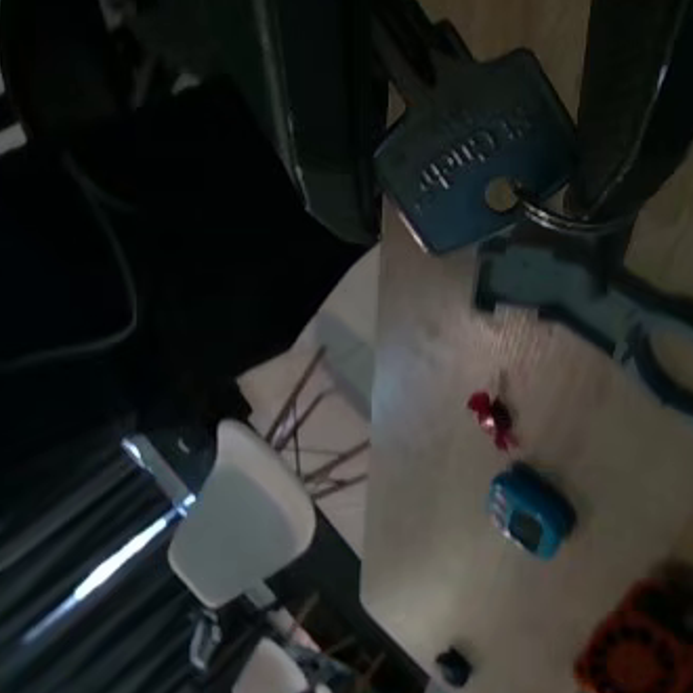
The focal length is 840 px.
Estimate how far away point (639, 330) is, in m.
0.374
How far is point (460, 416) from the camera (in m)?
0.563
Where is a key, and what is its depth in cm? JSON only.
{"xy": [467, 166], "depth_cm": 10.2}
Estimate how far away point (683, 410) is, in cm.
38.3
